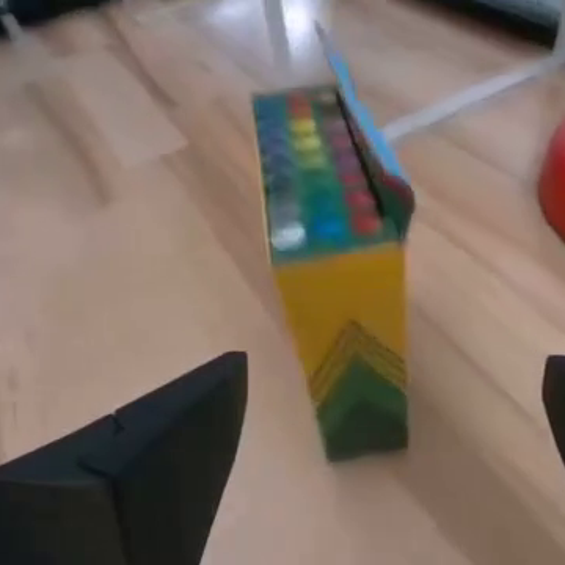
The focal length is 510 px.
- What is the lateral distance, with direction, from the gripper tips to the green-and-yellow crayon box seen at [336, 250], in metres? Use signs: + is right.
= -0.015
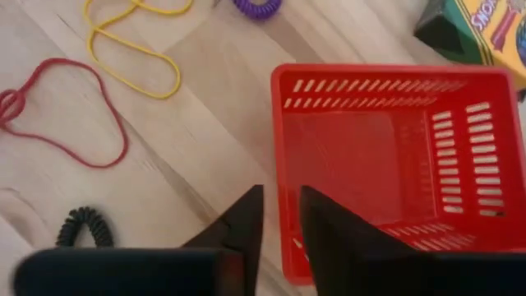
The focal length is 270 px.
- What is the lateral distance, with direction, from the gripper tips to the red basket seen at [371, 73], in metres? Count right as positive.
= 0.052
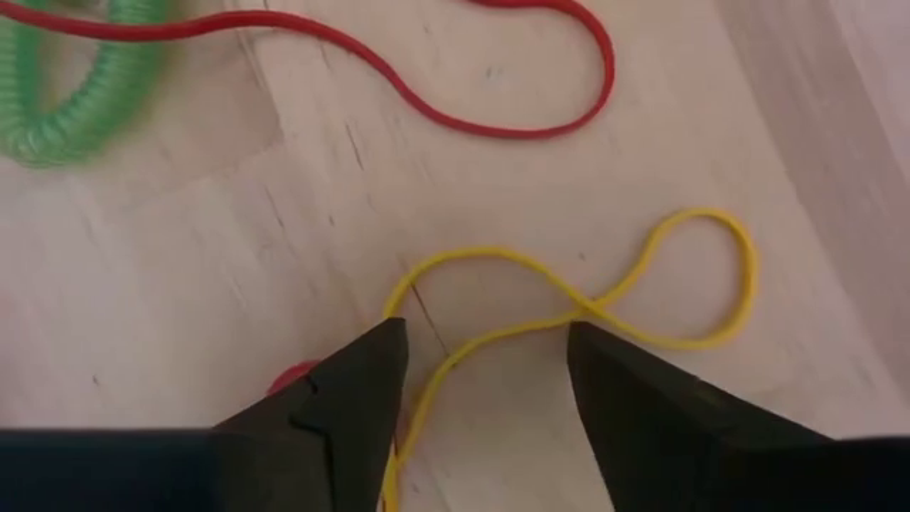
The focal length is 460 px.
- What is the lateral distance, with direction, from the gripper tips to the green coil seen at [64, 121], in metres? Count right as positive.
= -0.098
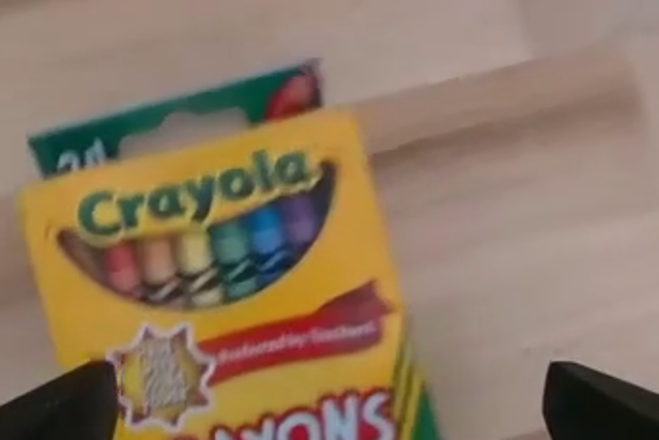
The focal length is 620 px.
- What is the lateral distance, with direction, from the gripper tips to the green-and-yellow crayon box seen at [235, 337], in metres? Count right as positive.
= -0.019
